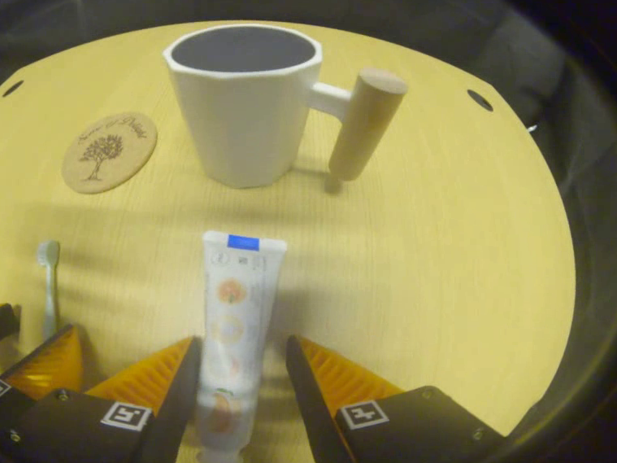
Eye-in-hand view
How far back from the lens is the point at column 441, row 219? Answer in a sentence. Seen from the camera, the point at column 441, row 219 lies at a depth of 0.196 metres.
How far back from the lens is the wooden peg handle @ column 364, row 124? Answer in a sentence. Seen from the camera, the wooden peg handle @ column 364, row 124 lies at a depth of 0.110 metres.
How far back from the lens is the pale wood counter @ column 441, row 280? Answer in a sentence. Seen from the camera, the pale wood counter @ column 441, row 280 lies at a depth of 0.177 metres.
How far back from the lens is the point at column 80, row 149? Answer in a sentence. Seen from the camera, the point at column 80, row 149 lies at a depth of 0.160 metres.
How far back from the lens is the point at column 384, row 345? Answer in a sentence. Seen from the camera, the point at column 384, row 345 lies at a depth of 0.153 metres.
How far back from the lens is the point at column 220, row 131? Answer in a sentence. Seen from the camera, the point at column 220, row 131 lies at a depth of 0.116 metres.
